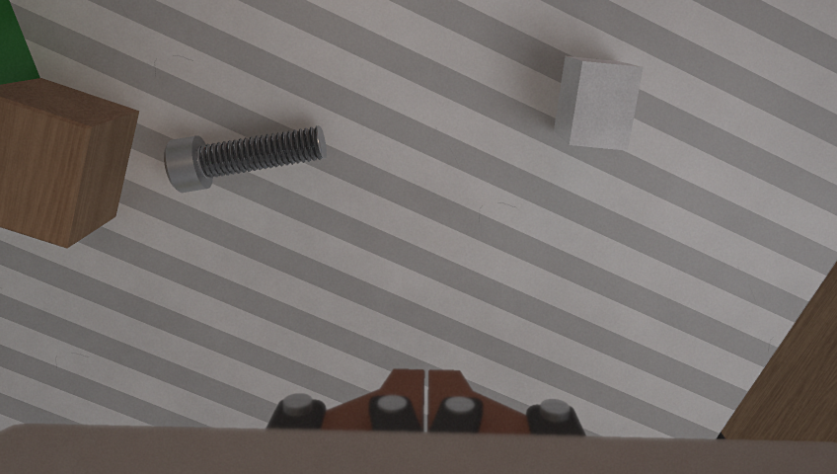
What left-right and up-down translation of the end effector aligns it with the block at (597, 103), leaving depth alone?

Go 69 millimetres right and 42 millimetres up.

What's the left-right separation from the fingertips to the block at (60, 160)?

Best guess: 150 millimetres left.

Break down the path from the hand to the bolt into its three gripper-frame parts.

Should be 87 millimetres left, 16 millimetres up and 195 millimetres forward.

